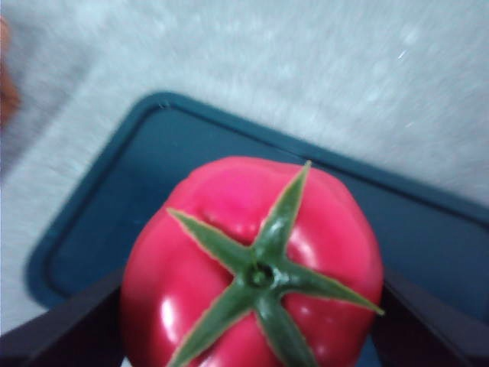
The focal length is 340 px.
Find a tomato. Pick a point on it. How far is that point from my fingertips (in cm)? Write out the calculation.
Where the fingertips would meet: at (253, 265), depth ≈ 12.3 cm
Tomato: at (212, 297), depth ≈ 8.4 cm
Forward = object depth − fingertip depth = 8.4 − 12.3 = -3.9 cm
Right of the fingertips ≈ -1.0 cm
Down from the fingertips ≈ -0.2 cm
Total distance = √(forward² + right² + down²) = √((-3.9)² + (-1.0)² + (-0.2)²) = 4.0 cm
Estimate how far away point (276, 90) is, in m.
0.252
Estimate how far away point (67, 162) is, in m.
0.247
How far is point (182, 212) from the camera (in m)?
0.094
